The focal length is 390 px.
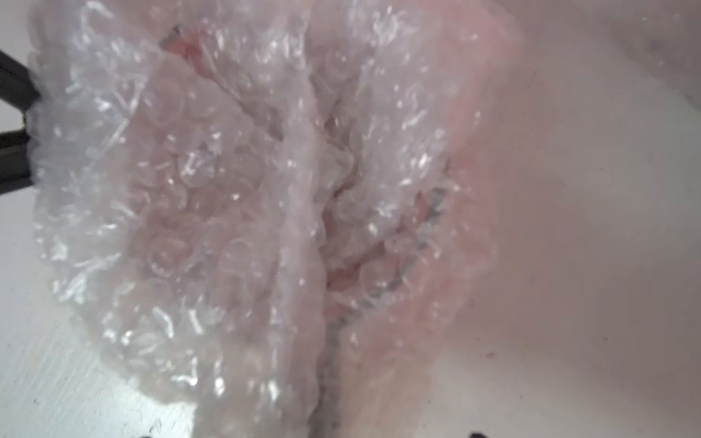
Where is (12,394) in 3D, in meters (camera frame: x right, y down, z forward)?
(-0.175, 0.085, 0.183)

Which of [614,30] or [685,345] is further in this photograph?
[614,30]

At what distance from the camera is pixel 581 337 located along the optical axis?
0.169 m

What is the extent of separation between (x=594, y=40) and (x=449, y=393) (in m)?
0.160

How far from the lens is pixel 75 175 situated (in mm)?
103

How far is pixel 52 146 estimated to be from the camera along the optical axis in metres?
0.101

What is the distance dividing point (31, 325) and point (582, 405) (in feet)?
0.865

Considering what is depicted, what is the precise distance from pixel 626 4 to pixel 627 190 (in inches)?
3.11

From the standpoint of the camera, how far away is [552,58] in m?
0.187

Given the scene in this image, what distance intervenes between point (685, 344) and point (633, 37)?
12.4 cm

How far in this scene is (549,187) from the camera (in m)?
0.179

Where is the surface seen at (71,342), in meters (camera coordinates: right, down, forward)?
(-0.143, 0.059, 0.185)

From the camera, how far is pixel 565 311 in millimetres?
171

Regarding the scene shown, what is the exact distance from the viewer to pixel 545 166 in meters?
0.180

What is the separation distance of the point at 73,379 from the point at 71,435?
25 millimetres

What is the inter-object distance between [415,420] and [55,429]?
6.98 inches

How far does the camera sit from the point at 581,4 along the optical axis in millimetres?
190

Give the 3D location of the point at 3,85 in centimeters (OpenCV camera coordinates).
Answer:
(-9.1, -3.2, 9.6)

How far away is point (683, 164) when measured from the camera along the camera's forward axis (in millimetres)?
176
